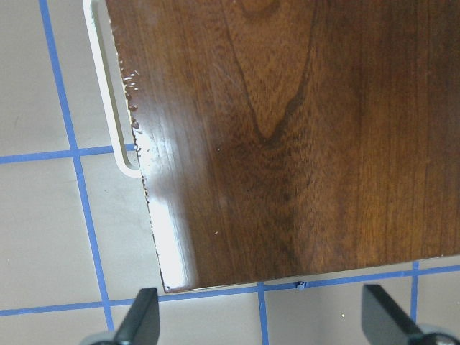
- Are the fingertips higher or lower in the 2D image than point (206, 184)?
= lower
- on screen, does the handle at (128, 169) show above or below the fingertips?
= above
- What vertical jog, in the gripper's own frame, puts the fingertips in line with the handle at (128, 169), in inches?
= 1.8 up
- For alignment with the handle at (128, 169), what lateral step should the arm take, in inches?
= 4.3 left
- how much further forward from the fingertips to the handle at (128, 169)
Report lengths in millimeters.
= 153
